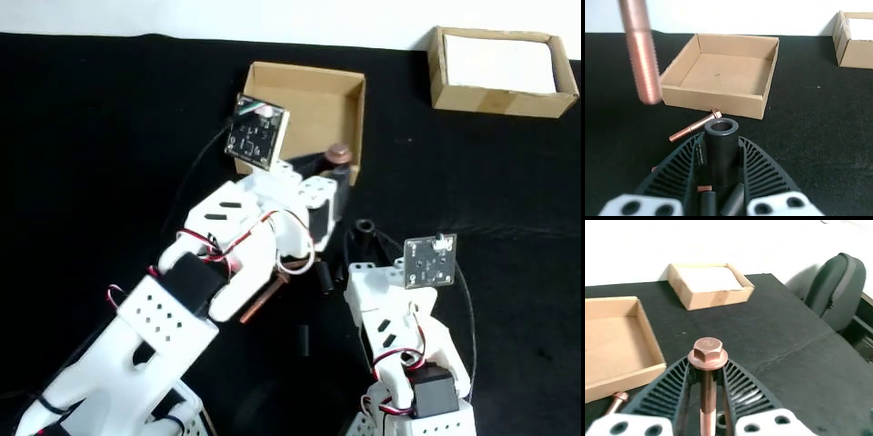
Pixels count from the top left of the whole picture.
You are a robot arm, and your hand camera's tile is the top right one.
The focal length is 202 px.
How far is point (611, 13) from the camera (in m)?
0.476
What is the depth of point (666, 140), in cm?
27.4
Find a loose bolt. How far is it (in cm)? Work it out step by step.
Pixel: (693, 127)
Opposite edges: (669, 138), (719, 111)
Size in the image = √((719 − 669)² + (138 − 111)²) = 57 px
True size ≈ 7.7 cm
Distance from the camera = focal length × true size ÷ size in the image = 202 × 7.7 ÷ 57 = 27.3 cm
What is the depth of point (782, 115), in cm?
28.8
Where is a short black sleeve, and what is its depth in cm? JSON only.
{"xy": [721, 157], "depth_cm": 11.7}
